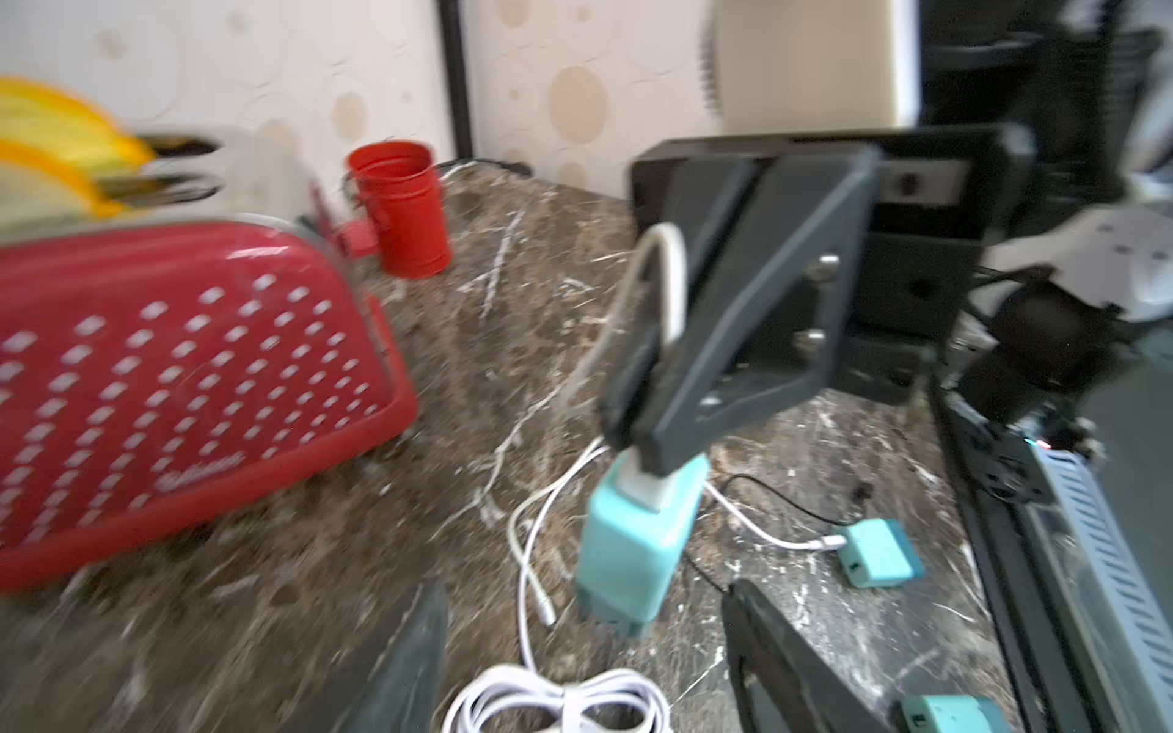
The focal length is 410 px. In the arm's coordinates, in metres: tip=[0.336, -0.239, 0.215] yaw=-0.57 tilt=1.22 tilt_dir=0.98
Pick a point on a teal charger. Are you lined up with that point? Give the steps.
Teal charger: at (628, 559)
Going straight down, the gripper lands at: (565, 703)
Offset right in the image ≈ 0.013 m
Offset up in the image ≈ 0.009 m
Image right, in the arm's axes = (cos(yaw), sin(yaw)) = (cos(-0.57), sin(-0.57)) = (0.842, -0.540)
Image up, in the arm's axes = (-sin(yaw), cos(yaw)) = (0.540, 0.842)
Move = offset right · image right + offset up · image up = 0.013 · (0.842, -0.540) + 0.009 · (0.540, 0.842) = (0.016, 0.001) m
Target = tip + move = (0.336, -0.239) + (0.016, 0.001) = (0.352, -0.238) m
Length of the move = √(0.016² + 0.001²) = 0.016 m
Lined up (within 0.02 m)? 0.016 < 0.02, so yes
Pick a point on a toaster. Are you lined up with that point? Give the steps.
Toaster: at (190, 380)
Going straight down, the gripper lands at: (565, 703)
Offset right in the image ≈ -0.218 m
Offset up in the image ≈ 0.127 m
Image right, in the arm's axes = (cos(yaw), sin(yaw)) = (cos(-0.57), sin(-0.57)) = (0.842, -0.540)
Image up, in the arm's axes = (-sin(yaw), cos(yaw)) = (0.540, 0.842)
Move = offset right · image right + offset up · image up = -0.218 · (0.842, -0.540) + 0.127 · (0.540, 0.842) = (-0.115, 0.225) m
Target = tip + move = (0.336, -0.239) + (-0.115, 0.225) = (0.221, -0.014) m
Length of the move = √((-0.115)² + 0.225²) = 0.253 m
Lined up (within 0.02 m)? 0.253 ≥ 0.02, so no
